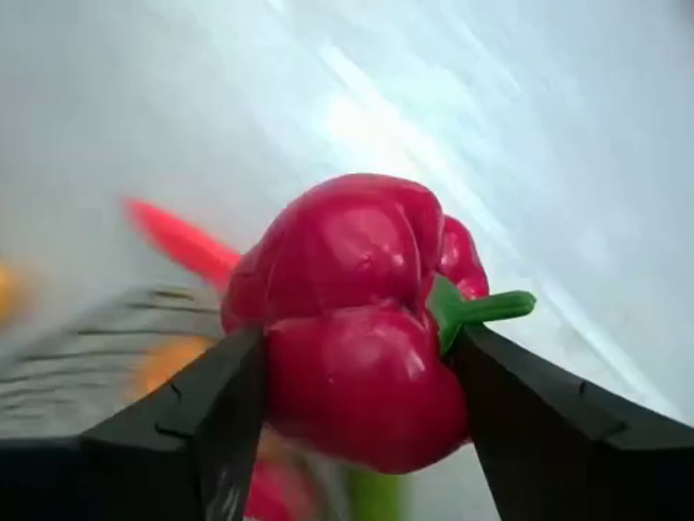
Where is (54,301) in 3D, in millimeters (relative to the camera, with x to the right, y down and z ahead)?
(-216, 30, 328)

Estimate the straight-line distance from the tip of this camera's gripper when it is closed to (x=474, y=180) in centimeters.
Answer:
24.0

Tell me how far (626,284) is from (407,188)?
0.925 feet

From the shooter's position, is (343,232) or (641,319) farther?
(641,319)

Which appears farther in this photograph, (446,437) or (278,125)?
(278,125)

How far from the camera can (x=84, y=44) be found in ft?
1.05

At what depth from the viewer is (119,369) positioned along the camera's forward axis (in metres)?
0.33

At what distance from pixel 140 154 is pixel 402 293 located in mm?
290

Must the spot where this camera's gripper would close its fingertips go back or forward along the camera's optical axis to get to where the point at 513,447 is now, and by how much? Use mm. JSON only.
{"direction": "back", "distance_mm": 30}

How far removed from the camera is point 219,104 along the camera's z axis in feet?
1.05

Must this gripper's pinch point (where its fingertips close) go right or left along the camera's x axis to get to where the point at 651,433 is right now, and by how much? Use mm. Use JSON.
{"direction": "right", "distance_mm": 35}

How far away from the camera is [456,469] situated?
333 mm

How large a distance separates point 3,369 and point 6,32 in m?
0.25

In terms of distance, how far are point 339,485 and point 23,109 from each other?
352 millimetres

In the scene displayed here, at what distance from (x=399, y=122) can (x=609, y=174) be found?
143 mm

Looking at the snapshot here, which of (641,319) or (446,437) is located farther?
(641,319)

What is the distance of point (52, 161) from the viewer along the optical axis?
32.3cm

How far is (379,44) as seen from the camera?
1.043 ft

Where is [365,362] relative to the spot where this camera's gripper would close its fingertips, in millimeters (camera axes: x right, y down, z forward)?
(0, 0, -21)

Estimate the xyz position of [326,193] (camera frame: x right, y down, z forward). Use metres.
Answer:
(-0.005, -0.015, 0.103)

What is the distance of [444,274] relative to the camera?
0.10 meters

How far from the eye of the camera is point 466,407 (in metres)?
0.10

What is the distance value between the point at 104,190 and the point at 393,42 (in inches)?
8.95

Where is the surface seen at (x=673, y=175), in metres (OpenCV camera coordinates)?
(0.214, -0.056, 0.319)

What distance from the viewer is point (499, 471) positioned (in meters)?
0.09
